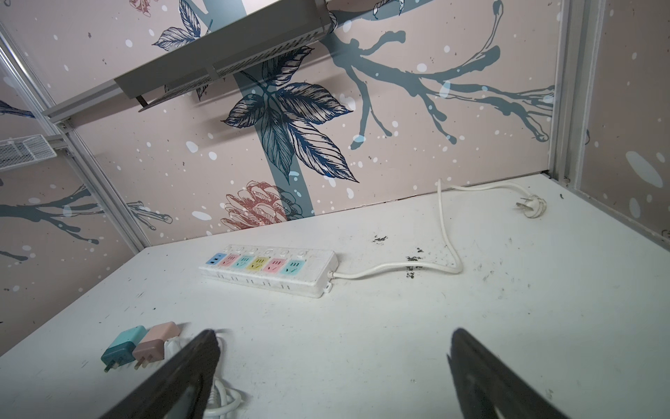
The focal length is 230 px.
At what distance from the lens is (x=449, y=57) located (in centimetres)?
46.7

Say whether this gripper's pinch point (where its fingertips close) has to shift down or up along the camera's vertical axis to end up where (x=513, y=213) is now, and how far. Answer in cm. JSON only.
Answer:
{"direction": "up", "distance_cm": 3.8}

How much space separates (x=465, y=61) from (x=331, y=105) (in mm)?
283

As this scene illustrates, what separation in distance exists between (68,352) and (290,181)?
20.69 inches

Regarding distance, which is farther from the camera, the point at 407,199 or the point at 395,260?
the point at 407,199

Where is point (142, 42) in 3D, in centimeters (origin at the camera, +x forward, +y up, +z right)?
(55.8, 36.4, -45.6)

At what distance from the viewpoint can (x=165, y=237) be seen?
80.1cm

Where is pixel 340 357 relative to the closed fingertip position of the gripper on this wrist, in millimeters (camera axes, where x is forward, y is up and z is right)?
(181, -115, 8)

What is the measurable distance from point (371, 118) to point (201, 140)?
0.459 metres

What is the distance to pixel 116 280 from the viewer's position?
62.9cm

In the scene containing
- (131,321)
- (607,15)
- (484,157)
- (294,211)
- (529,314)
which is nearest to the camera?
(529,314)

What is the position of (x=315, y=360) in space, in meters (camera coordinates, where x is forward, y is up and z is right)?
(0.280, -0.172, -0.022)

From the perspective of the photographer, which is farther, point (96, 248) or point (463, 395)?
point (96, 248)

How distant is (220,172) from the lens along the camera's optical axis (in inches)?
26.38

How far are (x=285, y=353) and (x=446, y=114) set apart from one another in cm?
51.8

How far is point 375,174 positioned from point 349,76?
0.716 feet

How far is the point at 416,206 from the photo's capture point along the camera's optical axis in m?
0.513

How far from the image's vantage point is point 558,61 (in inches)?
16.99

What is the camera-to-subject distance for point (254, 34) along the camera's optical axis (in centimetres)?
36.4

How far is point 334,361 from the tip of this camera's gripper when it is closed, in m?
0.214

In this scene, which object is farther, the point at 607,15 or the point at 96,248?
the point at 96,248

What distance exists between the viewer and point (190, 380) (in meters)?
0.077

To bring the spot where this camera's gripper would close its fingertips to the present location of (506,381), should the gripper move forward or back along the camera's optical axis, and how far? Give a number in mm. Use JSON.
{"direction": "back", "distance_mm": 28}

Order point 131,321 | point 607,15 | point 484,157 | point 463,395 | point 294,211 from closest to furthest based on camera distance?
point 463,395
point 607,15
point 131,321
point 484,157
point 294,211

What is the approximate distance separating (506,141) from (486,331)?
0.418 m

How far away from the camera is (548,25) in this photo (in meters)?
0.417

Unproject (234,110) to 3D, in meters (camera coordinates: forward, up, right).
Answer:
(0.593, 0.225, -0.251)
